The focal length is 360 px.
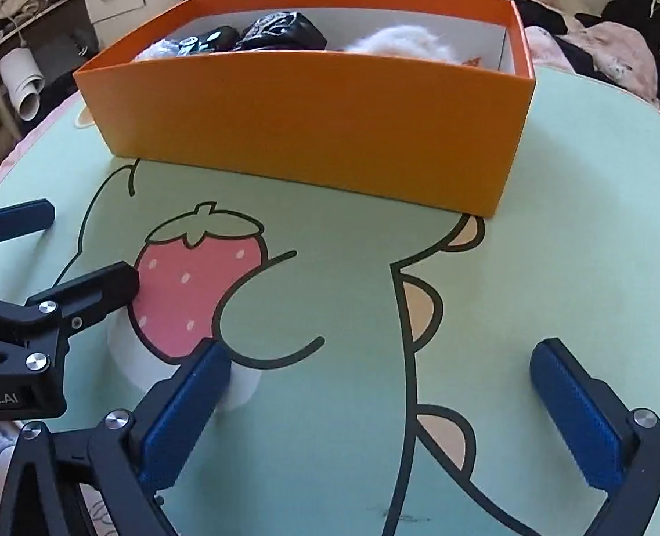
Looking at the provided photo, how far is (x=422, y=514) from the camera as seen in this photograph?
94 millimetres

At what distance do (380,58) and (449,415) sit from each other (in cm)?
12.1

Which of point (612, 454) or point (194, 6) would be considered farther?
point (194, 6)

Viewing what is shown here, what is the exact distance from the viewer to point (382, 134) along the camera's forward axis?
0.125m

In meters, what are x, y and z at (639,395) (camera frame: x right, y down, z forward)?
(0.115, 0.052, 0.090)

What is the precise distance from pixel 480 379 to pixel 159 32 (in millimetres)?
285

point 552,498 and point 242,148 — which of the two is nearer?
point 552,498

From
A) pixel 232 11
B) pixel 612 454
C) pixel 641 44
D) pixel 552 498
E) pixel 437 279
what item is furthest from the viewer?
pixel 641 44

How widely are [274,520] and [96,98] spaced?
0.229m

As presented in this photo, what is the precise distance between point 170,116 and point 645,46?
91.9 cm

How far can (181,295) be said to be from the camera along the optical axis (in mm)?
152

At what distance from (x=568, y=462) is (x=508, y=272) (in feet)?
0.261

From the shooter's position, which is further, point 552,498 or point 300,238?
point 300,238

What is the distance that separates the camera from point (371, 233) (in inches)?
5.89

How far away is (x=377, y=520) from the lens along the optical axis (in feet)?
0.313

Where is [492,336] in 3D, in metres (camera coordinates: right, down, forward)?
(0.058, 0.026, 0.118)

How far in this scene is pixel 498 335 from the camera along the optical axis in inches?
4.63

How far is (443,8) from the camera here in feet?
0.520

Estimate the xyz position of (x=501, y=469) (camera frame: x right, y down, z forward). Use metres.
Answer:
(0.055, 0.070, 0.096)

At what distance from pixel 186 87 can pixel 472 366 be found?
16.4cm

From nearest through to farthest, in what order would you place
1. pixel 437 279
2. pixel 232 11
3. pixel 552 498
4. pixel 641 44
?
pixel 552 498 → pixel 437 279 → pixel 232 11 → pixel 641 44

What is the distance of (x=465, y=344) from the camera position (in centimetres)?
11.8

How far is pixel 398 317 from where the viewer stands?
128 mm
